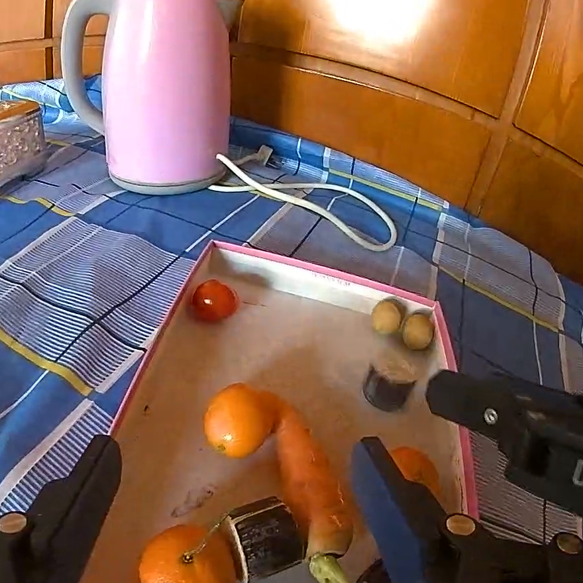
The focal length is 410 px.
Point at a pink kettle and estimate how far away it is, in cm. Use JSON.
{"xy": [164, 82], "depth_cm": 34.4}
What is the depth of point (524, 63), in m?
0.316
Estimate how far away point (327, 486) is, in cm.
17.4
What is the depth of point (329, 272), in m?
0.300
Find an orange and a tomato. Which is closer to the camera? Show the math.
Orange: pixel (236, 419), depth ≈ 19.4 cm
Tomato: pixel (213, 300), depth ≈ 26.9 cm
Comparison: 19.4 < 26.9
Closer: orange
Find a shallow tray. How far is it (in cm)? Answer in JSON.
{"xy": [304, 275], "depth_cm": 30.5}
